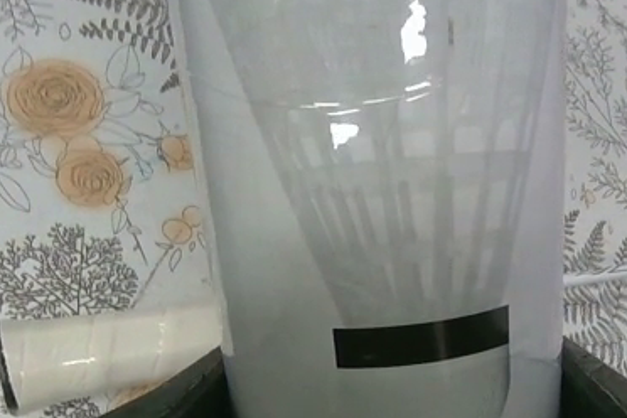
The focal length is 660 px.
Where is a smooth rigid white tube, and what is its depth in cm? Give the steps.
Position in the image: (58, 361)
Edge pixels: (106, 315), (114, 390)
Size in pixels = sqrt((114 - 106)**2 + (390 - 315)**2) = 75 px
True size ~ 2.5 cm
Depth = focal length * true size / size in pixels = 660 * 2.5 / 75 = 22.0 cm
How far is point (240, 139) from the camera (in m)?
0.09
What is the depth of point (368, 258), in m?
0.09
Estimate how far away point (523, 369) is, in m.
0.10
